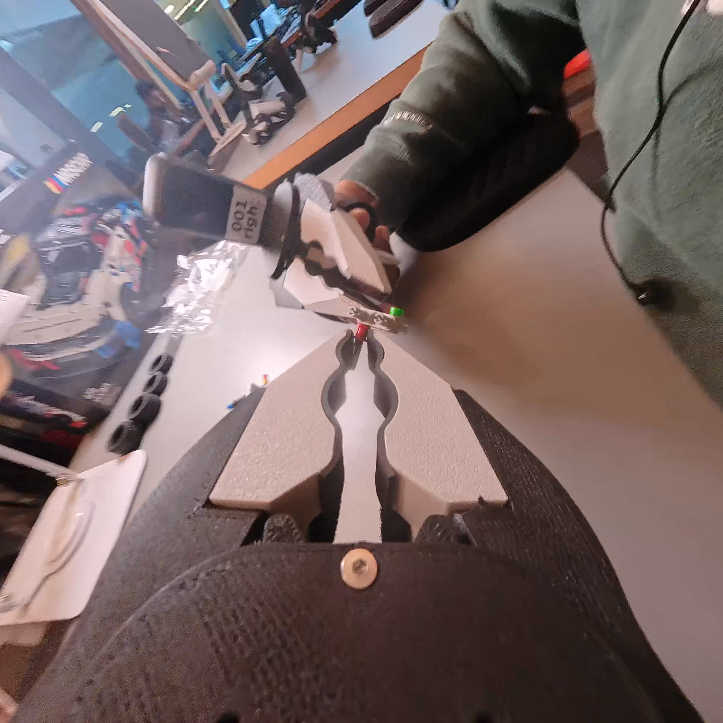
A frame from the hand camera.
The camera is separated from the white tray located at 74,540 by 14 inches.
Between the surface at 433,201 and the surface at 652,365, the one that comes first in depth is the surface at 652,365.
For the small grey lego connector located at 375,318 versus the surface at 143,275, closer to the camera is the small grey lego connector located at 375,318.
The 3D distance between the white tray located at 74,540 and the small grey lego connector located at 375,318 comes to 18 inches.
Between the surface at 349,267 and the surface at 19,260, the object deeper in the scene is the surface at 19,260.
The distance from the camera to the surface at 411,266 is 12 inches.
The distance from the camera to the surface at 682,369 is 6 inches.
